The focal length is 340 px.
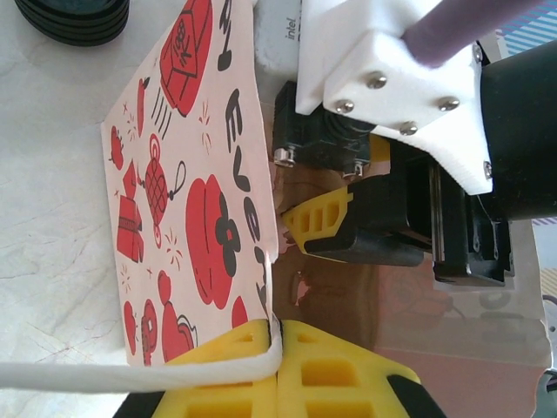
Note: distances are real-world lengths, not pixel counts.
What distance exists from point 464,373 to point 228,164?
142mm

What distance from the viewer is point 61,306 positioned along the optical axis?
28.0 centimetres

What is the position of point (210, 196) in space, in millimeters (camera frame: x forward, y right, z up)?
(130, -24, 5)

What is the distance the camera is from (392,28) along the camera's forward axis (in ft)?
0.243

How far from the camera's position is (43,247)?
0.918 feet

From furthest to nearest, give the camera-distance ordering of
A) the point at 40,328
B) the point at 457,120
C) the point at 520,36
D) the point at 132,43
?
the point at 520,36 > the point at 132,43 > the point at 40,328 > the point at 457,120

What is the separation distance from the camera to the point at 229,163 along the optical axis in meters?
0.115

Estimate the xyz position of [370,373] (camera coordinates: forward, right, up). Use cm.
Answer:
(6.3, 1.8, -3.0)

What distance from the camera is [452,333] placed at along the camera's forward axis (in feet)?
0.516

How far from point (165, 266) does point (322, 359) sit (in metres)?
0.127

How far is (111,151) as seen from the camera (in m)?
0.279

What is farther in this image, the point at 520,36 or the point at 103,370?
the point at 520,36

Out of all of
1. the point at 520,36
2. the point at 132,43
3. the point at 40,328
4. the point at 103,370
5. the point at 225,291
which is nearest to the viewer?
the point at 103,370

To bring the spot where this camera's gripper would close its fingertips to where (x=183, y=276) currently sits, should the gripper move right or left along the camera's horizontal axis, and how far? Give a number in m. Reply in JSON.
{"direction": "left", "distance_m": 0.043}

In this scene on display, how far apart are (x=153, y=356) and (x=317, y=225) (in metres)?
0.132

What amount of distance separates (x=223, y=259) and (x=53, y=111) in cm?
26.8

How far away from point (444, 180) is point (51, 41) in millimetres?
350

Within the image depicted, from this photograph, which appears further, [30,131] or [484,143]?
[30,131]

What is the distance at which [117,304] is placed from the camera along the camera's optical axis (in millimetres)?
301

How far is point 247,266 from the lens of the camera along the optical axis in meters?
0.106

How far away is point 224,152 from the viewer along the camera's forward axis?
11.8cm

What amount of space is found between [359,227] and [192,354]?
0.077 m

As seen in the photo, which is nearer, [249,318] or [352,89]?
[352,89]

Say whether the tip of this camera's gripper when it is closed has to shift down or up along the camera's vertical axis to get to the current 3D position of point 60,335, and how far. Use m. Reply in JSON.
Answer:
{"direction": "down", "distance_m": 0.068}

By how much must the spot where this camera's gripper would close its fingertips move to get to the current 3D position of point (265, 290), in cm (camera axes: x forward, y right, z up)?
(0.2, -0.3, 1.3)

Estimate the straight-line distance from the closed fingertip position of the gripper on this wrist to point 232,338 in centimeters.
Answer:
1.9

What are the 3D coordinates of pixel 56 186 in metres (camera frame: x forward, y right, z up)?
(0.290, -0.186, 0.020)
